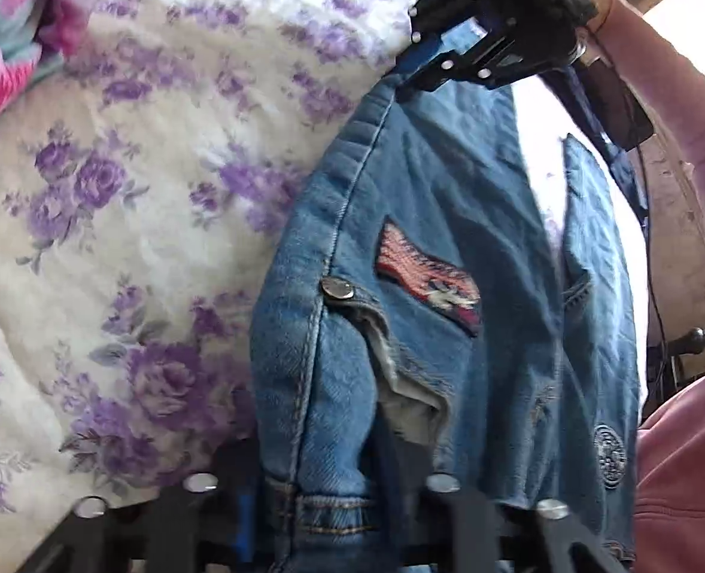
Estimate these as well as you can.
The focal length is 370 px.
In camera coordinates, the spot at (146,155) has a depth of 0.120 m.
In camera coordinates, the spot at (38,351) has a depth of 0.083 m.
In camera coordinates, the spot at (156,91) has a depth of 0.133 m.
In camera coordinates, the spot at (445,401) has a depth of 0.132 m.
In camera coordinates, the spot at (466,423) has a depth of 0.142 m.
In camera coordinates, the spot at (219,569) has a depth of 0.088 m.
